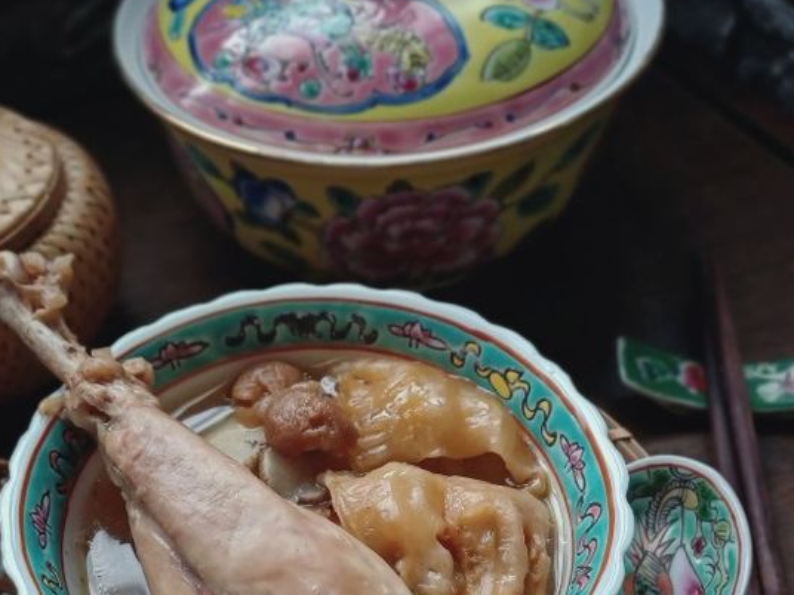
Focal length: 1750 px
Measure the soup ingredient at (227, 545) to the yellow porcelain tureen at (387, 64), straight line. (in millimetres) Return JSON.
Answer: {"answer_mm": 185}
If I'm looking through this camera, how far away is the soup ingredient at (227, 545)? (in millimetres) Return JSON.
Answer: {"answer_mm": 418}
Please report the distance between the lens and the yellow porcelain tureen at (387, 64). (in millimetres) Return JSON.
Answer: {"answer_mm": 531}
